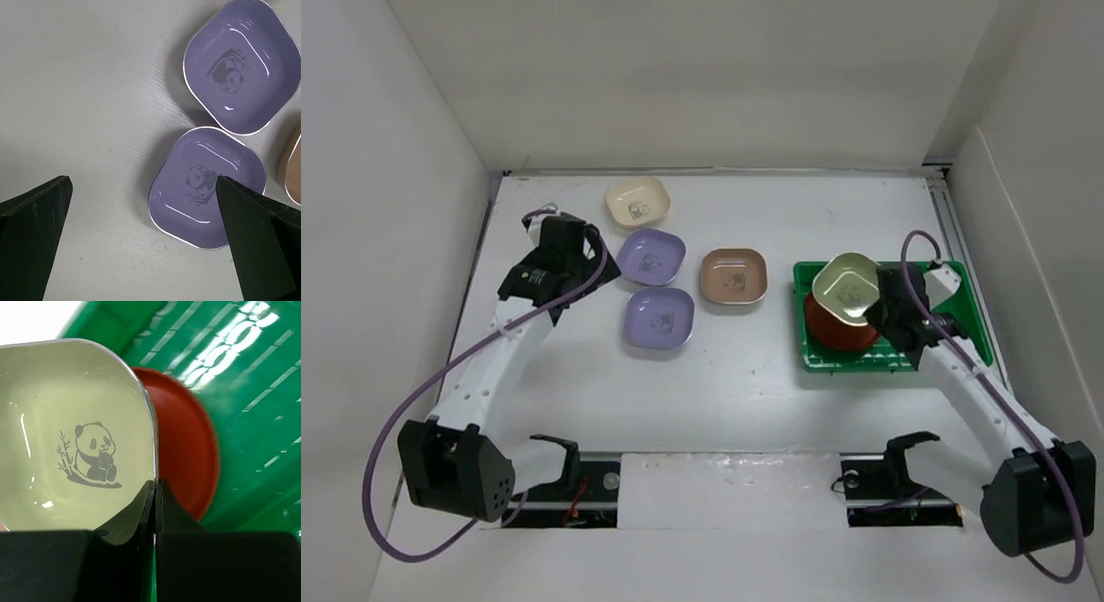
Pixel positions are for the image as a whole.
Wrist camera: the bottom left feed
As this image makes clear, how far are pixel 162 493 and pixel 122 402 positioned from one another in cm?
6.7

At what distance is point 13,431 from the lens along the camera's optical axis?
6.92 inches

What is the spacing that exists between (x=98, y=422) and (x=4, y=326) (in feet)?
0.816

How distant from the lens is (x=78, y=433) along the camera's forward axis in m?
0.172

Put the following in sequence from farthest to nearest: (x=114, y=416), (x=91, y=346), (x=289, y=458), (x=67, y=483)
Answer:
(x=289, y=458)
(x=67, y=483)
(x=114, y=416)
(x=91, y=346)

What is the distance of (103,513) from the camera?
7.03 inches

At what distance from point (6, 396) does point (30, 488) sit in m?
0.067

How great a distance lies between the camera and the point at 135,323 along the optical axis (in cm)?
23.8

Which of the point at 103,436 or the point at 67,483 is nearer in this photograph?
the point at 103,436

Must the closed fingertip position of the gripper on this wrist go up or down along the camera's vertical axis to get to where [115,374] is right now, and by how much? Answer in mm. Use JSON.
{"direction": "up", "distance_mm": 65}

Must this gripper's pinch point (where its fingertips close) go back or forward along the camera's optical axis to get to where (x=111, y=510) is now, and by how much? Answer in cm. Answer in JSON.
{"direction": "forward", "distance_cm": 2.7}

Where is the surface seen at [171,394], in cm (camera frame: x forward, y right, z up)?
(23.1, 2.0, 5.4)

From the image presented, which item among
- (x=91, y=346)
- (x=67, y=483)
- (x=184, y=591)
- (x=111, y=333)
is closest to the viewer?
(x=184, y=591)

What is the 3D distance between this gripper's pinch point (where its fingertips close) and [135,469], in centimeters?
2.2

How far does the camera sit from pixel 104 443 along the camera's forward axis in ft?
0.546

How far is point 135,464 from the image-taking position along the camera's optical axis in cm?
16.1

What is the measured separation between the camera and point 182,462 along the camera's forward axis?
235 mm

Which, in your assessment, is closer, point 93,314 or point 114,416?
point 114,416

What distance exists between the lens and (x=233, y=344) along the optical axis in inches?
8.58

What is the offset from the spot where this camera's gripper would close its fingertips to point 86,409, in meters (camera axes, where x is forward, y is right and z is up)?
(0.016, -0.046, 0.048)

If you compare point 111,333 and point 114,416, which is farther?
point 111,333

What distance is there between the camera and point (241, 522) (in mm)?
230

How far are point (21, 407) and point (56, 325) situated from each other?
0.526 ft

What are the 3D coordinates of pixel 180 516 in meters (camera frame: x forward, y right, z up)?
(0.088, 0.011, -0.023)

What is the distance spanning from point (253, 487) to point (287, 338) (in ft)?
0.434

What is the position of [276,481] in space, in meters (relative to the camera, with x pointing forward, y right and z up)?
(0.216, 0.114, -0.027)

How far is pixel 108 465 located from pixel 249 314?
0.178 m
